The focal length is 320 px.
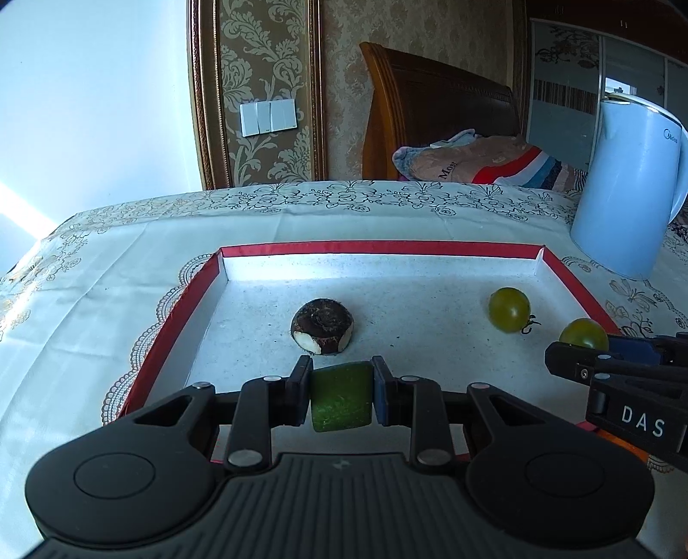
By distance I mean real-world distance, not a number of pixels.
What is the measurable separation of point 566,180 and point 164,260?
1.996 metres

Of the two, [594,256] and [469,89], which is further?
[469,89]

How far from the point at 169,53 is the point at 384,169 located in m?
0.823

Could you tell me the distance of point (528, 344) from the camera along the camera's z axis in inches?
8.45

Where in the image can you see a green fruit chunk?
(341, 398)

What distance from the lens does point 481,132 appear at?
157.5cm

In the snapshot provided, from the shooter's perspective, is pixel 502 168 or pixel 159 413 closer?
pixel 159 413

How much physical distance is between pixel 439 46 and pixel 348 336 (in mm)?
1663

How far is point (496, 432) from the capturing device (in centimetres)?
6.5

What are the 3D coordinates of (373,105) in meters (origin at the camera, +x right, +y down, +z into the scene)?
(0.118, -0.650, 1.027)

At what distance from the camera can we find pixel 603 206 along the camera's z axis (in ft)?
0.992

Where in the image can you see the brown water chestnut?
[323, 326]

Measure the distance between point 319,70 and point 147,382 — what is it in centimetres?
96.1

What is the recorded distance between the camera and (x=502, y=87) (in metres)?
1.813

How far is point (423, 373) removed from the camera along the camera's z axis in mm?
200

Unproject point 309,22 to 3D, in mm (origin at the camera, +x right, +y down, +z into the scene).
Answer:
(-92, -772, 702)

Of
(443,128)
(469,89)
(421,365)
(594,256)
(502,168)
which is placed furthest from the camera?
(469,89)

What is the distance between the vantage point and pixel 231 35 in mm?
580

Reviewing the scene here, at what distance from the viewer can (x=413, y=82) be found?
106.2 centimetres

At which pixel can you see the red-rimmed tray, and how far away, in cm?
[378,248], 27.9 cm
